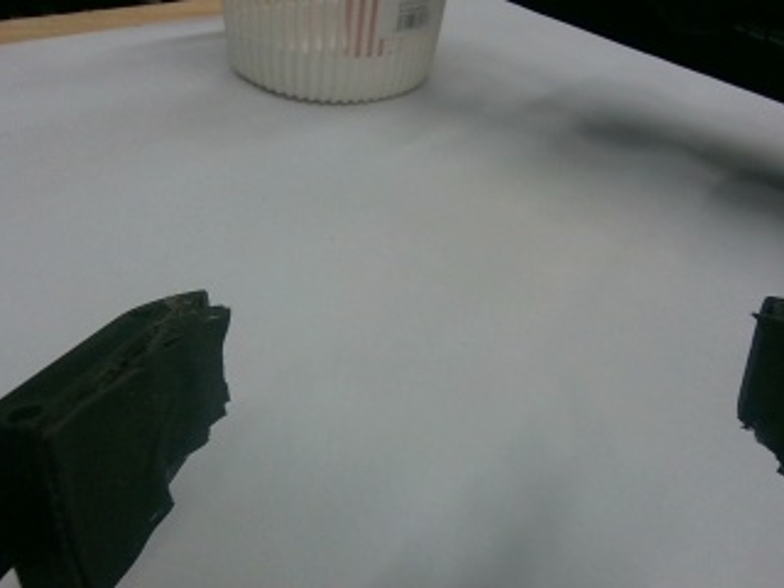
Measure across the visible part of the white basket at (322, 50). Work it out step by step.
Real size ≈ 13.6 cm
Edge pixels: (229, 51), (434, 51)
Apparent size = 434 - 229 = 205 px
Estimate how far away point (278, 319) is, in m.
0.203
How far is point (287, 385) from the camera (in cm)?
18.2
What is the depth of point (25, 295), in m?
0.190
